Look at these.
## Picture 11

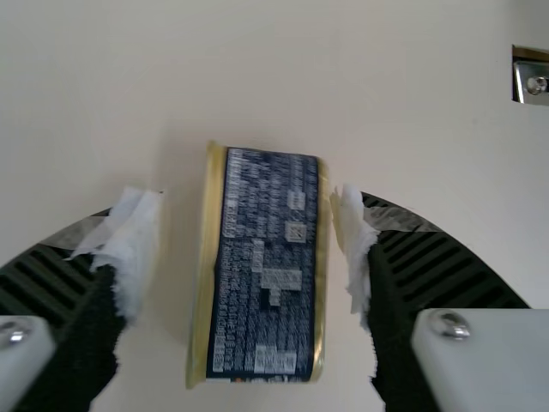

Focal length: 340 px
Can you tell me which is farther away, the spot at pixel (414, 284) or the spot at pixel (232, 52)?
spot at pixel (232, 52)
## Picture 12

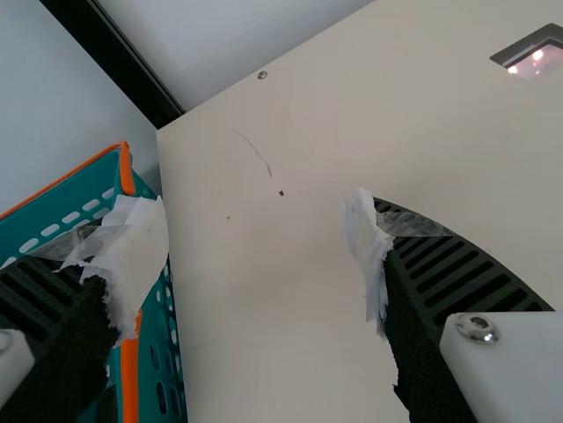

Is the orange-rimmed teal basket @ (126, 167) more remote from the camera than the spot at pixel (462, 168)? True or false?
true
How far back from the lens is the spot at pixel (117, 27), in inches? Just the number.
16.3
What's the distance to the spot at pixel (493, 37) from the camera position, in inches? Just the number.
13.4
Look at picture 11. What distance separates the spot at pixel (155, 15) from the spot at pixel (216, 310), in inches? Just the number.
7.5
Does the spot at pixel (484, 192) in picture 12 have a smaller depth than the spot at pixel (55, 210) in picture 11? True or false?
false
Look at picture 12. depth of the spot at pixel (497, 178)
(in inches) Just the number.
10.2
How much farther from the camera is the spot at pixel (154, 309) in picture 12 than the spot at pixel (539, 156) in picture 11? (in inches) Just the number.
2.2
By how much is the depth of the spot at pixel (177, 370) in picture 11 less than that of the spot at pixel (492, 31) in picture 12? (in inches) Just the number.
6.7
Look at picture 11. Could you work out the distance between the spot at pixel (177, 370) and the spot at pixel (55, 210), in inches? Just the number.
4.3
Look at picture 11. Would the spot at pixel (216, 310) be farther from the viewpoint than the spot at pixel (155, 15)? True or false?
false
